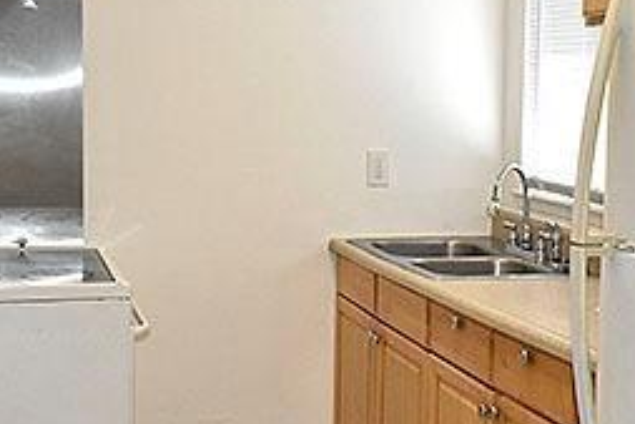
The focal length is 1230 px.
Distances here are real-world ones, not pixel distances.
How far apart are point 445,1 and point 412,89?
1.09 ft

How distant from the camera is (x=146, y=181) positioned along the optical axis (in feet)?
13.5

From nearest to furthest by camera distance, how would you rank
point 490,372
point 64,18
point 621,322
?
point 621,322 < point 490,372 < point 64,18

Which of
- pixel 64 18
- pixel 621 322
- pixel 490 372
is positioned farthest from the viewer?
pixel 64 18

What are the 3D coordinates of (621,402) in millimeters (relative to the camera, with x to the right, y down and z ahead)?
(506, 317, 2057)

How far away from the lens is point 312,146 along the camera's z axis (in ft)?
14.0

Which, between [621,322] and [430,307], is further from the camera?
[430,307]

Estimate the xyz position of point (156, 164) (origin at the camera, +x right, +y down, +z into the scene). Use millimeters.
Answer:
(-536, -161, 4129)

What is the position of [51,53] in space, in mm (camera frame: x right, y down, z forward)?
(-867, -517, 4018)

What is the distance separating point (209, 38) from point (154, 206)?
0.59 metres

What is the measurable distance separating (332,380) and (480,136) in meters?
1.01

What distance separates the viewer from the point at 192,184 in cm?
417

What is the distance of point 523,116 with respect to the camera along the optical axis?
4280 mm

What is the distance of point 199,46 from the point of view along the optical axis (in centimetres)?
413

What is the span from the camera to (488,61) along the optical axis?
4386 millimetres

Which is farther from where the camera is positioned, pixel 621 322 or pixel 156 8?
pixel 156 8

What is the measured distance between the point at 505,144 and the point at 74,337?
1.82 metres

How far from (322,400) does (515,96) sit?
1.27 m

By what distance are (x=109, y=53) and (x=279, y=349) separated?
3.85 feet

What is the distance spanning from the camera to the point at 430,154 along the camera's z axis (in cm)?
437

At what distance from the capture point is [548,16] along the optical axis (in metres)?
4.11

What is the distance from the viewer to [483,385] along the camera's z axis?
3.06 m
